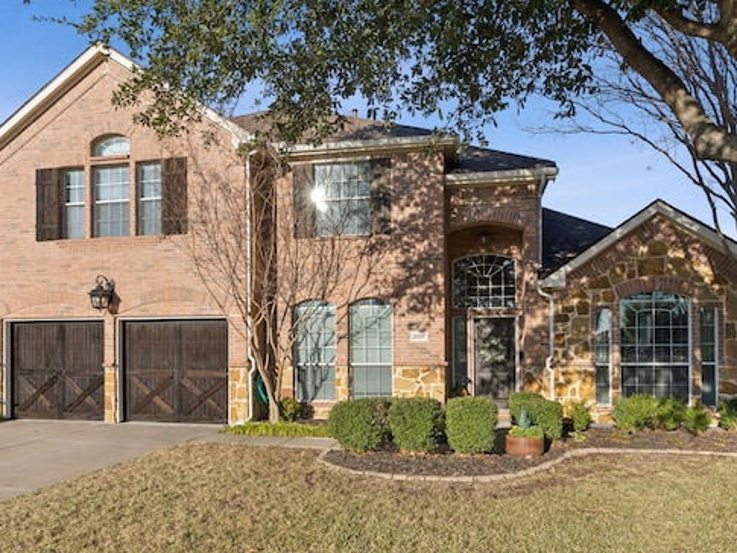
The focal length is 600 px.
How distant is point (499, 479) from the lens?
7.94m

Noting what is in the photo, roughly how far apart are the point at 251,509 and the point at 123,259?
821cm

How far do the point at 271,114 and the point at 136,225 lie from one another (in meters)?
5.71

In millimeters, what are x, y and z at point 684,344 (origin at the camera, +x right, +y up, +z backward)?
(6342, -1358, -11994)

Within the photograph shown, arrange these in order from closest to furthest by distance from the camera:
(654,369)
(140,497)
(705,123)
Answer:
(705,123)
(140,497)
(654,369)

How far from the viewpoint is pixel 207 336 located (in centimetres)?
1291

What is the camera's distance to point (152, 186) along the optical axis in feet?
43.4

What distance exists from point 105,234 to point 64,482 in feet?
22.6

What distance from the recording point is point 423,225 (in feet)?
41.4

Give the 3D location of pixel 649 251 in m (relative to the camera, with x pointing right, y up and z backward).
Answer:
(5.72, 0.51, -12.17)

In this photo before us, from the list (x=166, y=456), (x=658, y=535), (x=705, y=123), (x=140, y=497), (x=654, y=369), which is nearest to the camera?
(x=705, y=123)

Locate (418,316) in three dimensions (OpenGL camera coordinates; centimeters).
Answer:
(105, -84, -1256)

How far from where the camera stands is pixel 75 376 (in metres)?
13.6

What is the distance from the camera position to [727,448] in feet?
30.9

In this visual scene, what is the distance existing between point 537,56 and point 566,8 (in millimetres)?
951

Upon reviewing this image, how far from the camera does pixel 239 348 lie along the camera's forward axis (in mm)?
12541

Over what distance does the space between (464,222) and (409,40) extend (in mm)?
5947

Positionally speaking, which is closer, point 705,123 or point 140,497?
point 705,123

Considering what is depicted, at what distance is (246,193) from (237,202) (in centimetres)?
27

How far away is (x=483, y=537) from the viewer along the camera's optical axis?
227 inches

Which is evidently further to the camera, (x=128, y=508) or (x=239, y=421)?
(x=239, y=421)

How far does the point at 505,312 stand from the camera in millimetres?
14079
